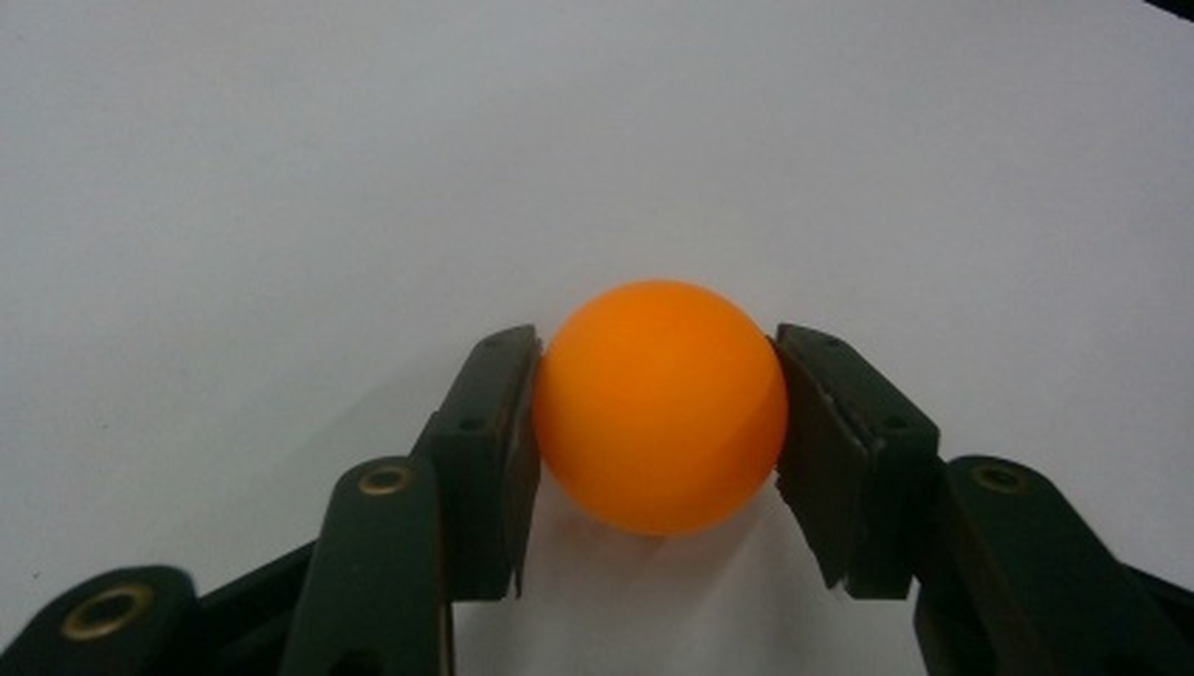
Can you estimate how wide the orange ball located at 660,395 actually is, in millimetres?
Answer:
I'd say 33 mm.
